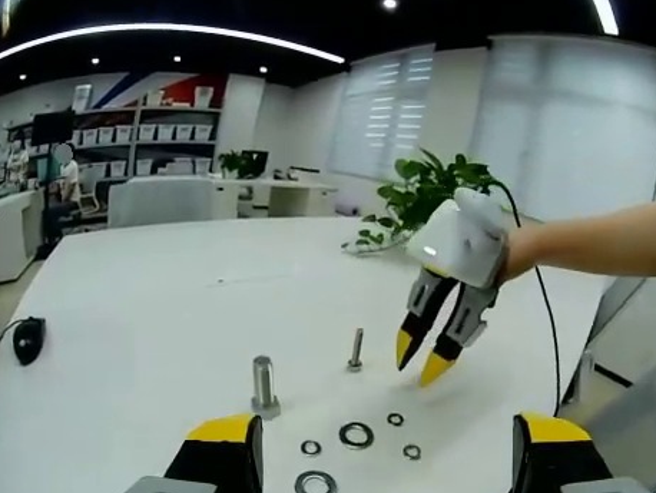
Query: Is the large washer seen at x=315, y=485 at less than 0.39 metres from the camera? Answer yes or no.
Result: yes
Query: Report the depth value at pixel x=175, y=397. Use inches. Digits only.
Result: 10.9
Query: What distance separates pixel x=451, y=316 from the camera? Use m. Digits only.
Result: 0.267
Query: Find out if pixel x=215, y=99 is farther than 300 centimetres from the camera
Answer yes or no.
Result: yes
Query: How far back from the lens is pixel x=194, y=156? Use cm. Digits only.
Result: 474.2
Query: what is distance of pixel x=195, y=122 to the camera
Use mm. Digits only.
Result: 4617
